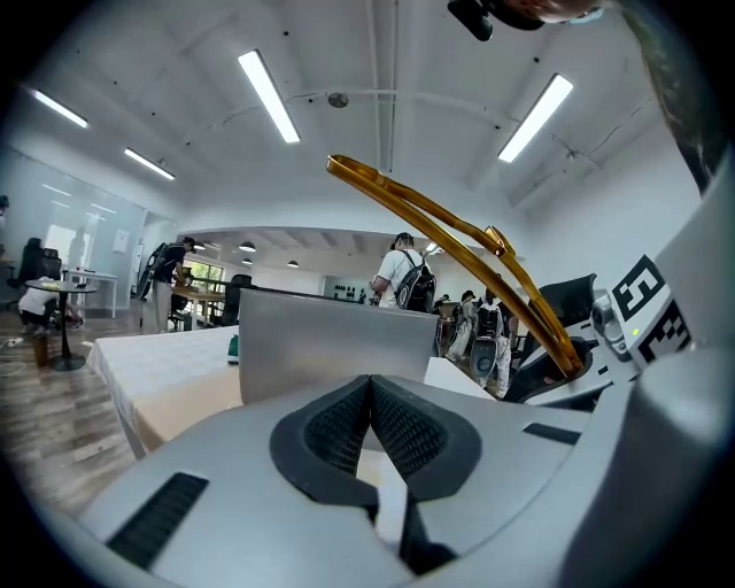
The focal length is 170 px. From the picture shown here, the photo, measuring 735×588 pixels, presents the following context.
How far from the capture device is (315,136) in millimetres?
2592

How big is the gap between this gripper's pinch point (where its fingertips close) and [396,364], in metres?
0.167

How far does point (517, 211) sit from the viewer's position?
314.9 cm

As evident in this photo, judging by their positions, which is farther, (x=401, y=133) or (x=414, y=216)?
(x=401, y=133)

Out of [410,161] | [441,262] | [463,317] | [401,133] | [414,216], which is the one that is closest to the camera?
[414,216]

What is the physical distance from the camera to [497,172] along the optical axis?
2.616 m

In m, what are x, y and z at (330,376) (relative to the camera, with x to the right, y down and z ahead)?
(-0.063, 0.139, 0.267)

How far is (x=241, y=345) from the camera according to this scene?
0.292 meters

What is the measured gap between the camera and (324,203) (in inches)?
133.53

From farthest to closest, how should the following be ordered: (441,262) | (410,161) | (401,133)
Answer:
(441,262)
(410,161)
(401,133)

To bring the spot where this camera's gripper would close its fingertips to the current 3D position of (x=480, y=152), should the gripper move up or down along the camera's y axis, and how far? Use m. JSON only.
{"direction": "up", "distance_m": 2.639}

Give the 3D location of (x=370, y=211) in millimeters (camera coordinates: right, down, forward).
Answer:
(46, -1645, 3358)

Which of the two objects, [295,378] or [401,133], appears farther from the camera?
[401,133]

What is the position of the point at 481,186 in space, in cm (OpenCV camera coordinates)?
(253.7, -236.8, 312.5)

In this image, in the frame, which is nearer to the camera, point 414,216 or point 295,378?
point 414,216

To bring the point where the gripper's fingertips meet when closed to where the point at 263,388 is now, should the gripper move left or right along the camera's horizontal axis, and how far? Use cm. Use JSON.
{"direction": "left", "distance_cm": 21.2}

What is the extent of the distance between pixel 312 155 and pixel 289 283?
12.576 ft

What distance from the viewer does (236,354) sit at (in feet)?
1.568

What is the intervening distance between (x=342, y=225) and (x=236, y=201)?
9.755ft

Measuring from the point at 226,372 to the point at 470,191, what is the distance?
4574mm

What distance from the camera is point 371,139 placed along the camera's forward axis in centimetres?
261.6

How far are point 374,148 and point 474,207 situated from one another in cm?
241.3

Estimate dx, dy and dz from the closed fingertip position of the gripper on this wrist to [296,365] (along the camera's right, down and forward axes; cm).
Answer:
(-13.0, 7.3, 16.4)

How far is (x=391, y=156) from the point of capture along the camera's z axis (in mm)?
2824

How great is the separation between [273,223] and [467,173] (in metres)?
4.366

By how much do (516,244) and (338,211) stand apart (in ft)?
13.308

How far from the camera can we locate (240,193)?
11.326 ft
